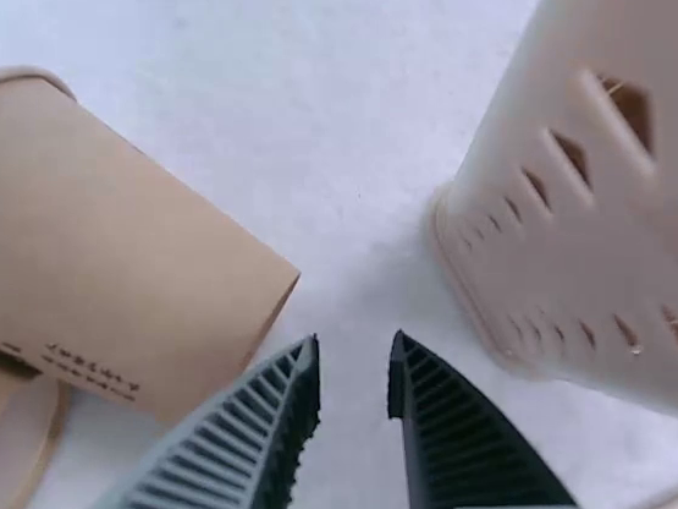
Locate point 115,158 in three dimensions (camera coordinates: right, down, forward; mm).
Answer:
(-53, -23, 132)

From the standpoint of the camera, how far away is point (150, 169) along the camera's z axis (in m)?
0.14

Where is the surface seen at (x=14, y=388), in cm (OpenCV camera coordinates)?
(-8.1, 3.3, 13.9)

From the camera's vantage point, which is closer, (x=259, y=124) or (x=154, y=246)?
(x=154, y=246)

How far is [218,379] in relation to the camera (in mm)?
126

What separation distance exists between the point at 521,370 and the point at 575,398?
0.062ft

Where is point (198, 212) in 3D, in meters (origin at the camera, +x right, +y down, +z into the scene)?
(-0.035, -0.010, 0.138)

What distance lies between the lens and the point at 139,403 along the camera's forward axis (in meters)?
0.13

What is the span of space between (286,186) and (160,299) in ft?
0.22

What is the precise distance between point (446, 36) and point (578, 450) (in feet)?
0.45

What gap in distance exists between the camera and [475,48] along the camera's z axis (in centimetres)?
18.2

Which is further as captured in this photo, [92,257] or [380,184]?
[380,184]

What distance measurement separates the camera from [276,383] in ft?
0.39

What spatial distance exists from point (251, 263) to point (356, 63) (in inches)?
3.29

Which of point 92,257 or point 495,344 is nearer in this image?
point 92,257

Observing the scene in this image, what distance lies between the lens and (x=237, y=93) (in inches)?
7.19

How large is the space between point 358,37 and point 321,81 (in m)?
0.02

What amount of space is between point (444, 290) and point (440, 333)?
14mm

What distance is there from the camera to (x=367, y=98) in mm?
182

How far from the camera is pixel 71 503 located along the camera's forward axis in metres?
0.18

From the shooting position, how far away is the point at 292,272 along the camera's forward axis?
14.6cm
